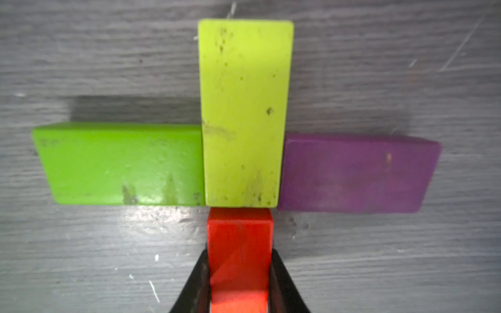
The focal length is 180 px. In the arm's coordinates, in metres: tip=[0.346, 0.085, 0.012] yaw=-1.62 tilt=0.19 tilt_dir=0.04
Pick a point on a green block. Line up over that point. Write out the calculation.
Green block: at (122, 165)
Going straight down, the gripper lands at: (243, 257)
Gap right in the picture ≈ -0.045 m
Gap up in the picture ≈ 0.054 m
Picture right, in the arm's axes = (cos(yaw), sin(yaw)) = (cos(-1.62), sin(-1.62)) = (-0.049, -0.999)
Picture up, in the arm's axes = (-sin(yaw), cos(yaw)) = (0.999, -0.049)
Move = gap right × picture right + gap up × picture up = -0.045 × (-0.049, -0.999) + 0.054 × (0.999, -0.049) = (0.056, 0.042) m
New position = tip + move = (0.346, 0.085) + (0.056, 0.042) = (0.402, 0.127) m
Distance to move = √(0.056² + 0.042²) = 0.070 m
Lined up before moving (within 0.02 m)? 0.070 ≥ 0.02, so no
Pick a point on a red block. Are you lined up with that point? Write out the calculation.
Red block: at (240, 235)
Going straight down, the gripper lands at: (243, 257)
Gap right in the picture ≈ -0.001 m
Gap up in the picture ≈ 0.026 m
Picture right, in the arm's axes = (cos(yaw), sin(yaw)) = (cos(-1.62), sin(-1.62)) = (-0.049, -0.999)
Picture up, in the arm's axes = (-sin(yaw), cos(yaw)) = (0.999, -0.049)
Move = gap right × picture right + gap up × picture up = -0.001 × (-0.049, -0.999) + 0.026 × (0.999, -0.049) = (0.026, 0.000) m
New position = tip + move = (0.346, 0.085) + (0.026, 0.000) = (0.372, 0.085) m
Distance to move = √(0.026² + 0.000²) = 0.026 m
Lined up (within 0.02 m)? 0.026 ≥ 0.02, so no
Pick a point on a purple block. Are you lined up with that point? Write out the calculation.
Purple block: at (357, 176)
Going straight down, the gripper lands at: (243, 257)
Gap right in the picture ≈ 0.044 m
Gap up in the picture ≈ 0.050 m
Picture right, in the arm's axes = (cos(yaw), sin(yaw)) = (cos(-1.62), sin(-1.62)) = (-0.049, -0.999)
Picture up, in the arm's axes = (-sin(yaw), cos(yaw)) = (0.999, -0.049)
Move = gap right × picture right + gap up × picture up = 0.044 × (-0.049, -0.999) + 0.050 × (0.999, -0.049) = (0.048, -0.046) m
New position = tip + move = (0.346, 0.085) + (0.048, -0.046) = (0.394, 0.039) m
Distance to move = √(0.048² + (-0.046)²) = 0.066 m
Lined up (within 0.02 m)? 0.066 ≥ 0.02, so no
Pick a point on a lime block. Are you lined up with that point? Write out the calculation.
Lime block: at (244, 113)
Going straight down, the gripper lands at: (243, 257)
Gap right in the picture ≈ 0.000 m
Gap up in the picture ≈ 0.071 m
Picture right, in the arm's axes = (cos(yaw), sin(yaw)) = (cos(-1.62), sin(-1.62)) = (-0.049, -0.999)
Picture up, in the arm's axes = (-sin(yaw), cos(yaw)) = (0.999, -0.049)
Move = gap right × picture right + gap up × picture up = 0.000 × (-0.049, -0.999) + 0.071 × (0.999, -0.049) = (0.071, -0.003) m
New position = tip + move = (0.346, 0.085) + (0.071, -0.003) = (0.417, 0.082) m
Distance to move = √(0.071² + (-0.003)²) = 0.071 m
Lined up (within 0.02 m)? 0.071 ≥ 0.02, so no
